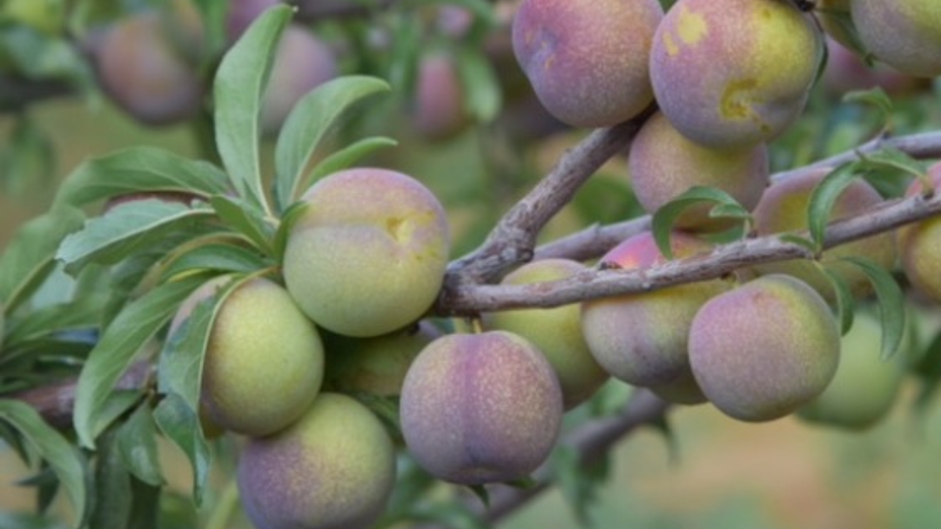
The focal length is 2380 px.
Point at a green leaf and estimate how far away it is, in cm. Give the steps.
Pixel: (247, 101)
Edges: (237, 187), (262, 12)
Size in the image = √((262 - 237)² + (187 - 12)²) = 177 px
True size ≈ 5.0 cm
Distance from the camera = focal length × true size / size in the image = 2380 × 5.0 / 177 = 67.2 cm
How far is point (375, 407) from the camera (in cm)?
65.7
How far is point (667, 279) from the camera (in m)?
0.611
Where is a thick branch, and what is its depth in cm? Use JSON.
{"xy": [778, 244], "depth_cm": 61.0}
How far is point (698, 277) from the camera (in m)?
0.611
